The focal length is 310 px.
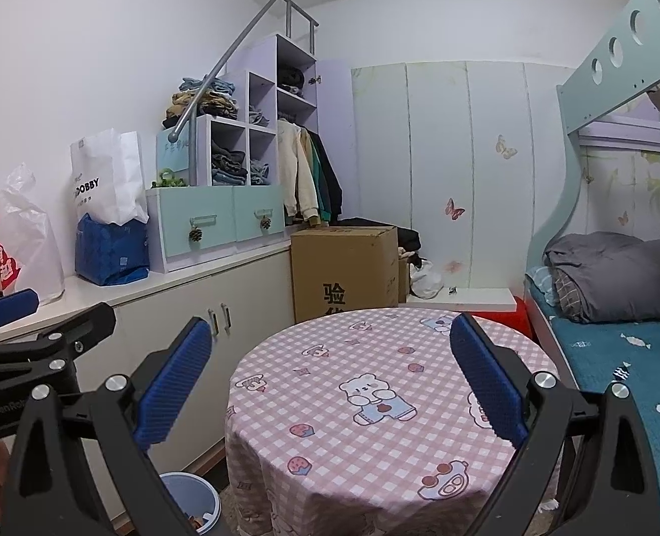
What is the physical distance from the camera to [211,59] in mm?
1391

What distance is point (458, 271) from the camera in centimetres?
185.9

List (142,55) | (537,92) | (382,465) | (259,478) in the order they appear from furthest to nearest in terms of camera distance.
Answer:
(537,92) > (142,55) > (259,478) > (382,465)

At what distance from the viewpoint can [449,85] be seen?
158.8cm

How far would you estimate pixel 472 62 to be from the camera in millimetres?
1482

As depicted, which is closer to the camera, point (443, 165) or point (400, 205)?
point (443, 165)

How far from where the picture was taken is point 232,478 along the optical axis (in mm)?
403

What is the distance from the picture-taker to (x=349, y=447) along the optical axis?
13.26 inches

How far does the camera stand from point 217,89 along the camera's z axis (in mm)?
1164

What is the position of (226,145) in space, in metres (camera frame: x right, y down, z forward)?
(-0.495, -0.572, 1.324)

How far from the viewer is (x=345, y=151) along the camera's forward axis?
189.0 cm

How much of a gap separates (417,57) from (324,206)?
1205 mm

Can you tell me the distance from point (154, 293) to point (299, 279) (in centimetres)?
76.8

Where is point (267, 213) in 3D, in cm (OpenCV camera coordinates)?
(-30.1, -26.1, 144.9)

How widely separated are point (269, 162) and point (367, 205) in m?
0.743

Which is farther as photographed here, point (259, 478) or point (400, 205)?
point (400, 205)

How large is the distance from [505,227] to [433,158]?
0.629 m

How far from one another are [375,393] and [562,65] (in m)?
2.182

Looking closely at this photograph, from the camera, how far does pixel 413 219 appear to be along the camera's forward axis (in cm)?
189.7

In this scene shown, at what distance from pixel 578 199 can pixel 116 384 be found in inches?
83.82

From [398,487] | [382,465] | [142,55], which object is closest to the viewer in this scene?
[398,487]

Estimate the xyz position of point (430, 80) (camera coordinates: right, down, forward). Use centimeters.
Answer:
(65.1, -117.7, 162.4)
